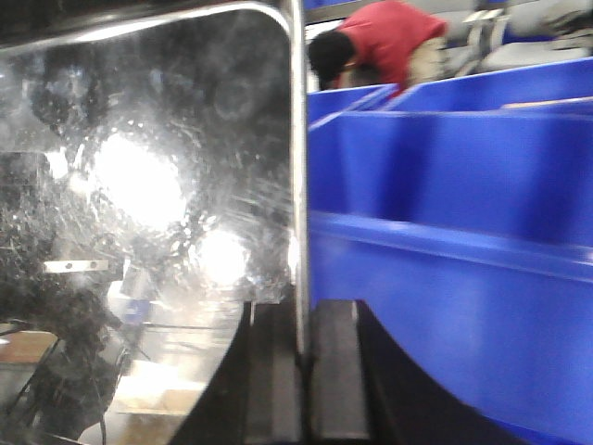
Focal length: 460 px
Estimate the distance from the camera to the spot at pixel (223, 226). ~16.8 cm
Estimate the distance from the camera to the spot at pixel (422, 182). ~68.5 cm
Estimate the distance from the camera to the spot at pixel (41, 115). ~18.9 cm
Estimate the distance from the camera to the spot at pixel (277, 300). ~15.9 cm
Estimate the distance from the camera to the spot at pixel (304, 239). ~12.1 cm
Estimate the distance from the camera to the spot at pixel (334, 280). ~44.8 cm
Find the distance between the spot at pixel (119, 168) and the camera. ~17.9 cm
